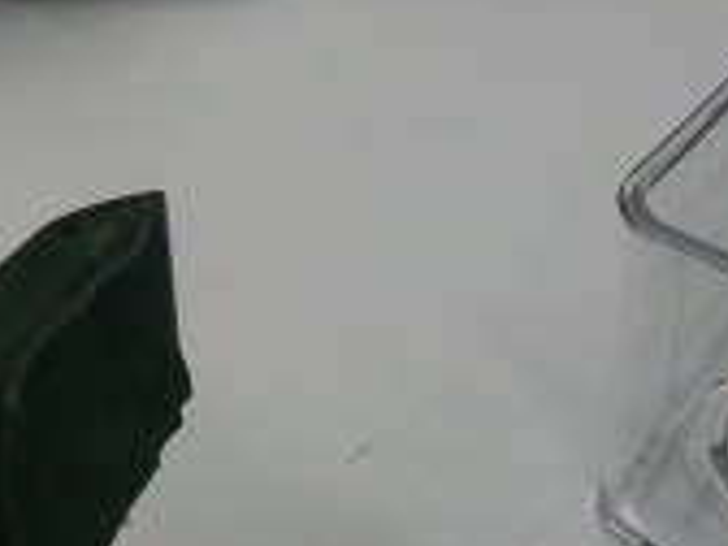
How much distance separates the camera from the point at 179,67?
0.311m

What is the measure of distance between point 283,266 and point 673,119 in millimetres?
126

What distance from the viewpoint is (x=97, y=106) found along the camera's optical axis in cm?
29.5

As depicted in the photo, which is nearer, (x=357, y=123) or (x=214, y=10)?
(x=357, y=123)

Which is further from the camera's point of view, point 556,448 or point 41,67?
point 41,67

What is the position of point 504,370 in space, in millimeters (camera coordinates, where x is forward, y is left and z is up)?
(205, -31, -21)

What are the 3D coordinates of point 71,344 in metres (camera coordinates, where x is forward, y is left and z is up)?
(0.074, 0.022, -0.005)

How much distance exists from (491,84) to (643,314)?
0.556 ft

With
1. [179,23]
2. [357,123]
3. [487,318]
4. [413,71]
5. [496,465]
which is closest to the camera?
[496,465]

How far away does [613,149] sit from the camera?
0.263 m

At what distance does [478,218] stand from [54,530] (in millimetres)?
181

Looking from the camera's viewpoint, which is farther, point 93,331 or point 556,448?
point 556,448

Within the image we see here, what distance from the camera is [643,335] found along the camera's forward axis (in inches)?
5.53

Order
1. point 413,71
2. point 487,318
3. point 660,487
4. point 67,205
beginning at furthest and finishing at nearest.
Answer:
point 413,71, point 67,205, point 487,318, point 660,487

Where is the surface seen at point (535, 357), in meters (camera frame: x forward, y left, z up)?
(0.207, -0.038, -0.018)

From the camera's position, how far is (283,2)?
34.4cm

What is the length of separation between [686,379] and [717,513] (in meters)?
0.027

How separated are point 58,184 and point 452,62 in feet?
0.415

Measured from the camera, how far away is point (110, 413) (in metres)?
0.082

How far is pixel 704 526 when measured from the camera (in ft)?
0.522

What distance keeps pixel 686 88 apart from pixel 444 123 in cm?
7.9

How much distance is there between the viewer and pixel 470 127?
0.906 ft

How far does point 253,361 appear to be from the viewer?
0.698 feet
